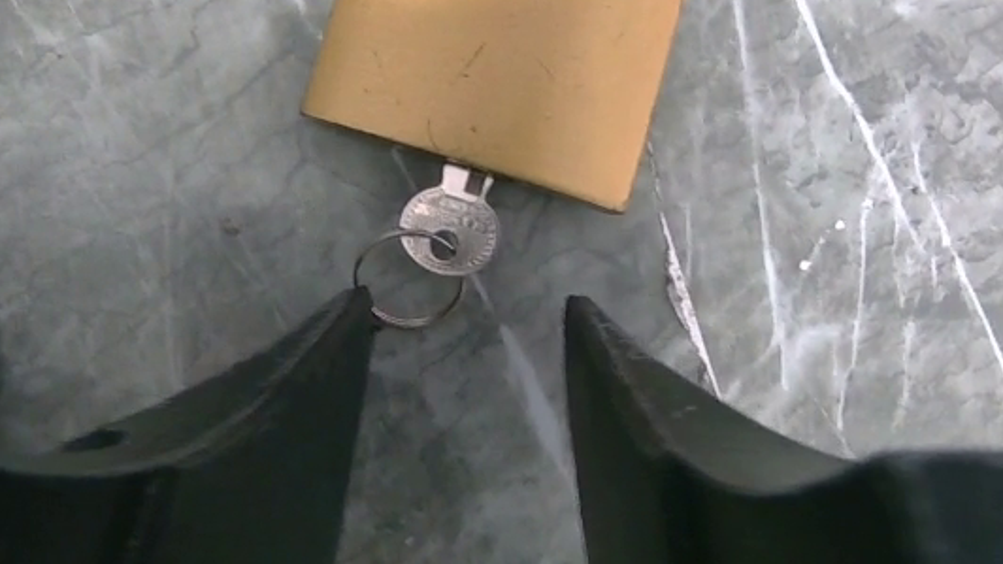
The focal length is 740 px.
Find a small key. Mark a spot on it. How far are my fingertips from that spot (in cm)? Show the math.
Where the fingertips would meet: at (466, 309), depth: about 14.9 cm
Small key: at (453, 208), depth: about 15.6 cm
Ahead = object depth - fingertip depth = 15.6 - 14.9 = 0.7 cm
Right of the fingertips: about -0.3 cm
Down from the fingertips: about -2.0 cm
Total distance = sqrt(ahead^2 + right^2 + down^2) = sqrt(0.7^2 + (-0.3)^2 + (-2.0)^2) = 2.1 cm
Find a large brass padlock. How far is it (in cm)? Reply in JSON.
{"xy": [494, 42], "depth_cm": 14.0}
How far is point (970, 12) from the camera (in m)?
0.178
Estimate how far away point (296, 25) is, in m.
0.151
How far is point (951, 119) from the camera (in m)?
0.178
